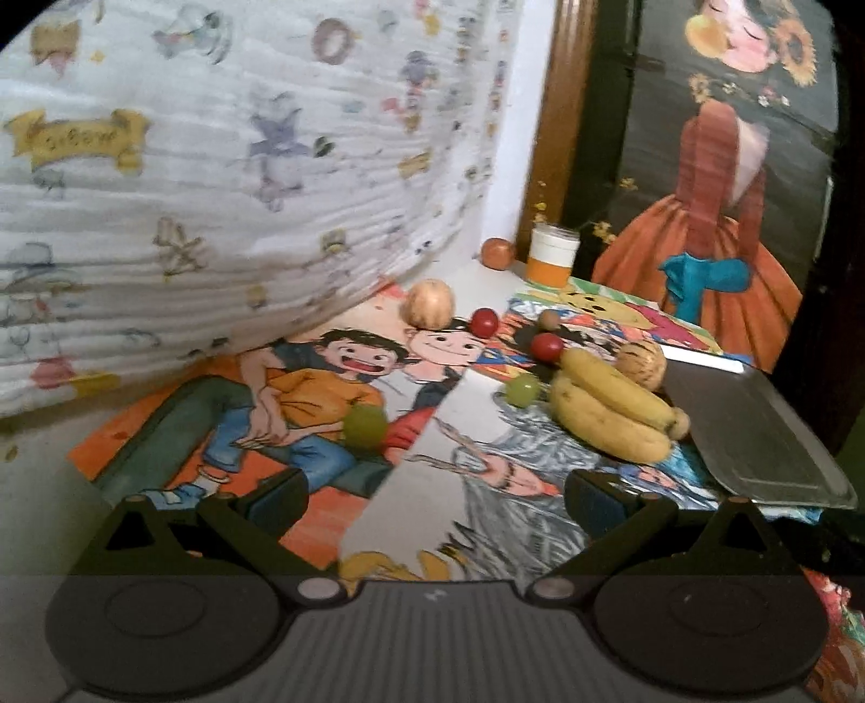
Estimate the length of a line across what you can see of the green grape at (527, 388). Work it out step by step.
True size ≈ 2.9 cm
Endpoints: (506, 399), (540, 382)
Apparent size = √((540 − 506)² + (399 − 382)²) = 38 px
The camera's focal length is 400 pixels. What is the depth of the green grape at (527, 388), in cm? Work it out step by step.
Distance from the camera = focal length × true size ÷ apparent size = 400 × 2.9 ÷ 38 = 30.5 cm
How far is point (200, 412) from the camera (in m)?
0.212
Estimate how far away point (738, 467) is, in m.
0.268
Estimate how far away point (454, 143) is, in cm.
46.3
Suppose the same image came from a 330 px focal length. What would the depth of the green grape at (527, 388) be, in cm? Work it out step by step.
Distance from the camera = focal length × true size ÷ apparent size = 330 × 2.9 ÷ 38 = 25.2 cm
